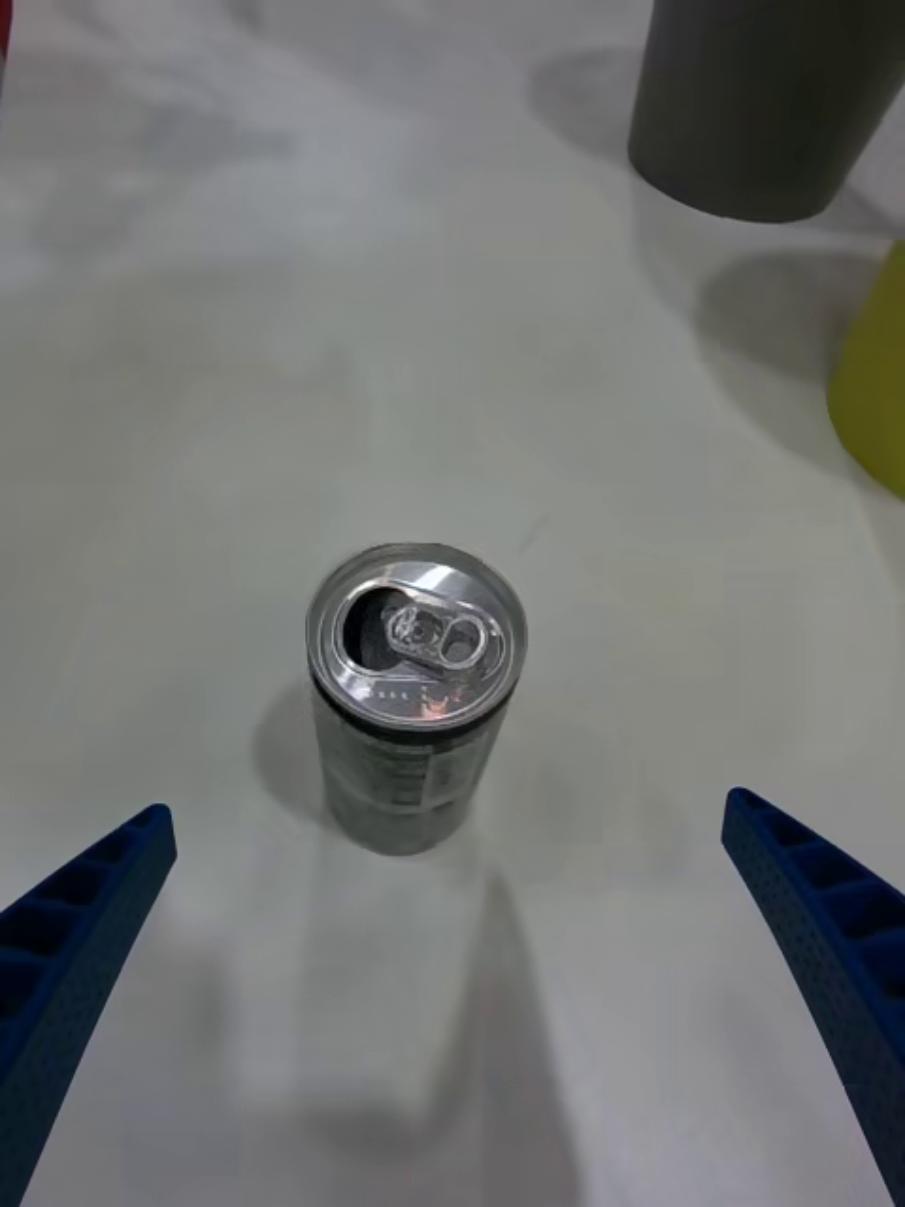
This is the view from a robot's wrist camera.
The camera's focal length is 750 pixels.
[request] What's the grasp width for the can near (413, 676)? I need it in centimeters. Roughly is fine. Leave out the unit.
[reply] 5
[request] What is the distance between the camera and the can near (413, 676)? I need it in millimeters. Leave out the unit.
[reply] 169
